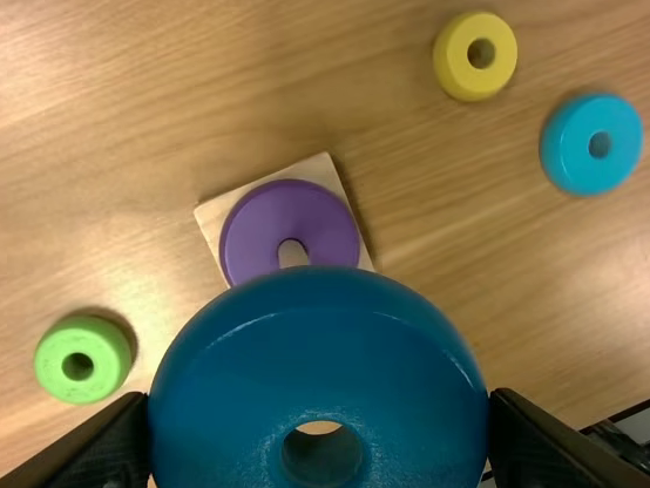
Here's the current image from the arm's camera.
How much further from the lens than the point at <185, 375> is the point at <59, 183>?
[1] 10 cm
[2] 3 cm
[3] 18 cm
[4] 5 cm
3

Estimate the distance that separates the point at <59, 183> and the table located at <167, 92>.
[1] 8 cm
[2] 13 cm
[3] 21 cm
1

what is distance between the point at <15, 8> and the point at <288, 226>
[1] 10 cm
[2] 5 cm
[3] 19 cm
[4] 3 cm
3

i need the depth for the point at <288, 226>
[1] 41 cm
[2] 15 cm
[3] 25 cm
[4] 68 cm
3

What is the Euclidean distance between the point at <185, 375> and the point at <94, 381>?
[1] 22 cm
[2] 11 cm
1

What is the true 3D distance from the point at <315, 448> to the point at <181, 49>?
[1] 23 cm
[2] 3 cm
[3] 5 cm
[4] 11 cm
1

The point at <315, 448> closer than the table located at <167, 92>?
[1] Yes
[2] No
1

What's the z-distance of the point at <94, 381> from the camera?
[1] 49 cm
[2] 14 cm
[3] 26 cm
3

